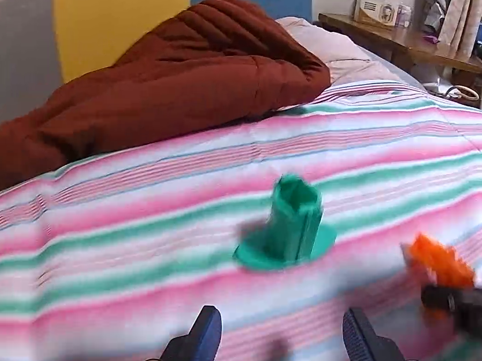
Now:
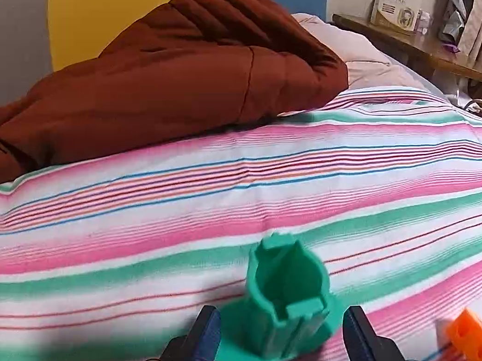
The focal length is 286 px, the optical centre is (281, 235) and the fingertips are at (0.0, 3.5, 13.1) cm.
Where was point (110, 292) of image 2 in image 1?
[166, 235]
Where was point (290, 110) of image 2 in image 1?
[288, 105]
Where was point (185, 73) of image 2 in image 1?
[207, 80]
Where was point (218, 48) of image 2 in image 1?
[227, 58]
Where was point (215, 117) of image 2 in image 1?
[231, 112]
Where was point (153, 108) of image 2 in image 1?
[184, 106]
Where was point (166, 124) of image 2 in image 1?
[193, 119]
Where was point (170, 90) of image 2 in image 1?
[197, 93]
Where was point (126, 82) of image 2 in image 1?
[160, 87]
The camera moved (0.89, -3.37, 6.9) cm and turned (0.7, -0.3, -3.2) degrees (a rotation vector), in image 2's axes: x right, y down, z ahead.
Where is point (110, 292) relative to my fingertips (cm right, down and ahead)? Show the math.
In image 1: (166, 235)
Lens distortion: too large to triangulate
Depth ≈ 13.2 cm
Right of the camera ≈ -9.2 cm
Down from the camera ≈ 3.1 cm
From the fingertips = (right, down, depth) − fingertips = (-9.2, 3.1, 13.2) − (0.0, 3.5, 13.1) = (-9.2, -0.4, 0.1) cm
Between the fingers? no
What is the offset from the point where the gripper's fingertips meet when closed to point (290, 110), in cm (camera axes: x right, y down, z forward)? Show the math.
In image 1: (288, 105)
Lens distortion: too large to triangulate
Depth ≈ 22.9 cm
Right of the camera ≈ 0.8 cm
Down from the camera ≈ -10.8 cm
From the fingertips = (right, down, depth) − fingertips = (0.8, -10.8, 22.9) − (0.0, 3.5, 13.1) = (0.8, -14.3, 9.8) cm
Between the fingers? no
